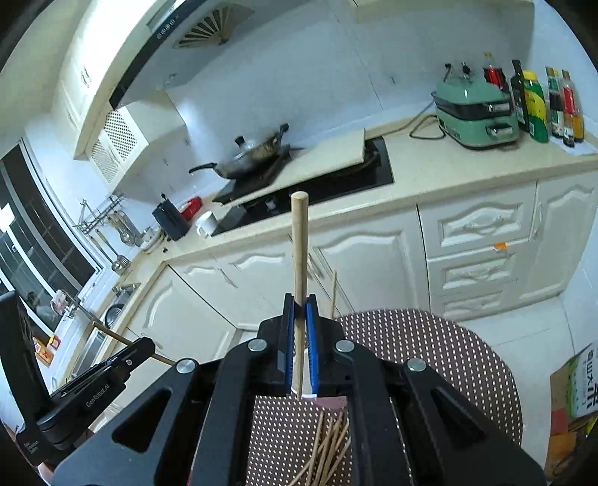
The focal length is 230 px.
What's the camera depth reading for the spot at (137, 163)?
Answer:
That's 109.7 cm.
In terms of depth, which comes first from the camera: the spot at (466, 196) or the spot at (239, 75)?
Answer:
I'd say the spot at (466, 196).
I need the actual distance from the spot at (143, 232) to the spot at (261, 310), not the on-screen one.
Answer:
The distance is about 106.5 cm.
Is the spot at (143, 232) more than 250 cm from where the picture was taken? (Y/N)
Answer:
N
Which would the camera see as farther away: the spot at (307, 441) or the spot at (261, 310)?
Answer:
The spot at (261, 310).
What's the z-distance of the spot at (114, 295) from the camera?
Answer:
I'd estimate 112.0 cm.
